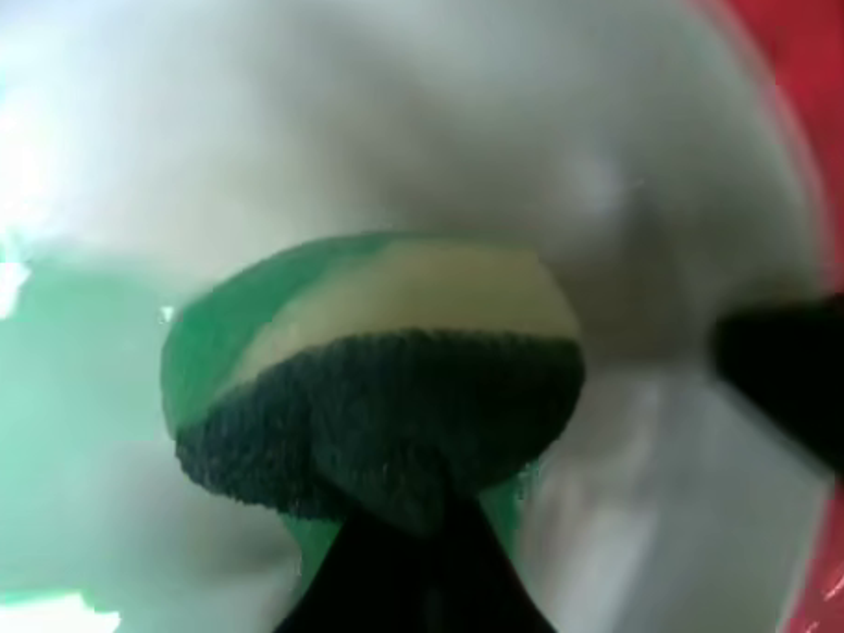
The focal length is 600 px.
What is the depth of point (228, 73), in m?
0.088
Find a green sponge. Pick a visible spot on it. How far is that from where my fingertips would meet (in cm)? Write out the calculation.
Where the fingertips would meet: at (415, 514), depth: about 9.5 cm
Green sponge: at (374, 384), depth: about 8.4 cm
Forward = object depth - fingertip depth = 8.4 - 9.5 = -1.1 cm
Right of the fingertips: about -0.6 cm
Down from the fingertips: about -2.2 cm
Straight-line distance = sqrt(forward^2 + right^2 + down^2) = sqrt((-1.1)^2 + (-0.6)^2 + (-2.2)^2) = 2.5 cm
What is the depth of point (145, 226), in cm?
8.9
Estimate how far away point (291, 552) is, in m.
0.101
